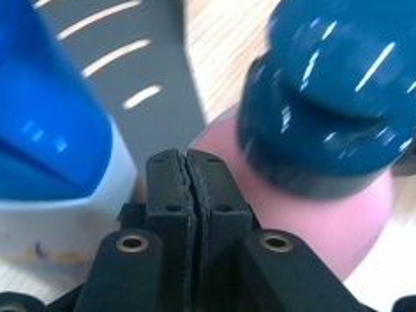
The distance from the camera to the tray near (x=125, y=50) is 262 millimeters.
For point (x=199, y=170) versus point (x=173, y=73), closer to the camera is point (x=199, y=170).
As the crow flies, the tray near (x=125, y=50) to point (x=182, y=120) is 71 millimeters.
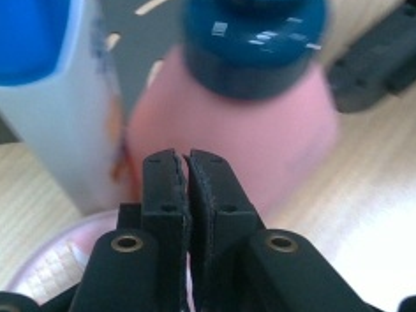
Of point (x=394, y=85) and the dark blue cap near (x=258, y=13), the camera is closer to the dark blue cap near (x=258, y=13).
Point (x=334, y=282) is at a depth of 64 millimeters.
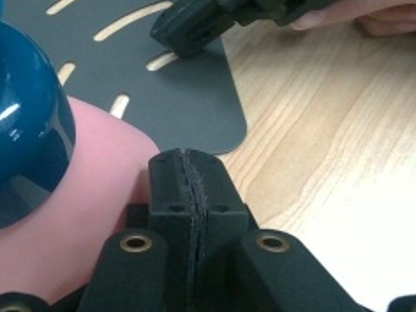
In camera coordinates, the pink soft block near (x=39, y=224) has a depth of 84 millimeters.
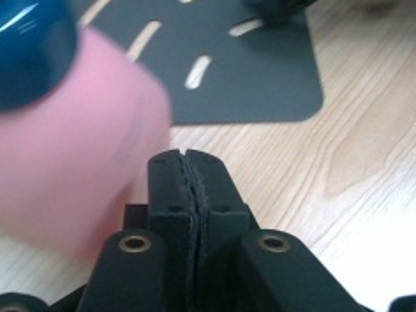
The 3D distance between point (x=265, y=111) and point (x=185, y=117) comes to 43 millimeters.
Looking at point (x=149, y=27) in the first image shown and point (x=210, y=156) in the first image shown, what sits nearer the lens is point (x=210, y=156) in the first image shown.
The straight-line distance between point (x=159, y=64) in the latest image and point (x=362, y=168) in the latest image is 122 millimeters.
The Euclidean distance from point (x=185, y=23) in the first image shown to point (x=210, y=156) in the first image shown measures 193 millimeters.
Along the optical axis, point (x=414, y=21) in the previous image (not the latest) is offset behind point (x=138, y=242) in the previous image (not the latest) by 149 millimeters.
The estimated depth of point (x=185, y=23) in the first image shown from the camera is 276 millimeters.
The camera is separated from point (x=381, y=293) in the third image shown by 178 millimeters.
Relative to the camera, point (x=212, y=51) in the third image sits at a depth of 232 millimeters.
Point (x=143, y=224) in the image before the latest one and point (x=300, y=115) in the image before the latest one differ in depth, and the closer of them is point (x=143, y=224) in the image before the latest one.
